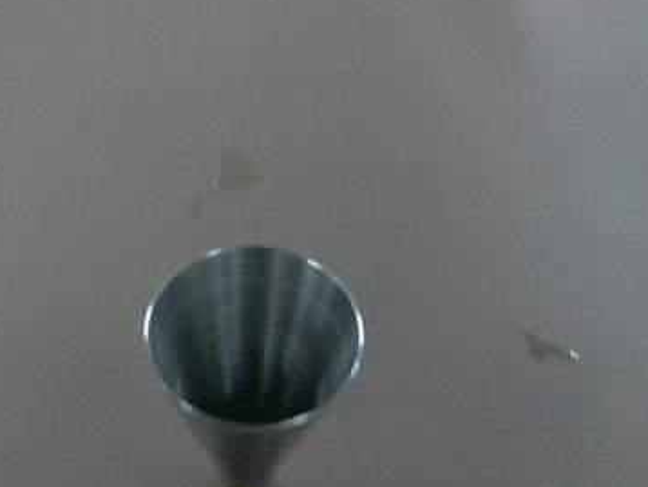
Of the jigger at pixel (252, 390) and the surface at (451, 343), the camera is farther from the surface at (451, 343).
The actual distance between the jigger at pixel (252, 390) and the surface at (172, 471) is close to 7.2 cm.
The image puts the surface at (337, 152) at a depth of 39.8 cm.
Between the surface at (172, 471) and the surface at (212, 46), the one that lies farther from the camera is the surface at (212, 46).
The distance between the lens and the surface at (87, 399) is 29.8 cm.
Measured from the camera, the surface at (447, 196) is 38.4 cm away.
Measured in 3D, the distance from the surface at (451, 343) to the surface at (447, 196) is 8.2 cm.
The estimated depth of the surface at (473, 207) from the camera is 38.1 cm.
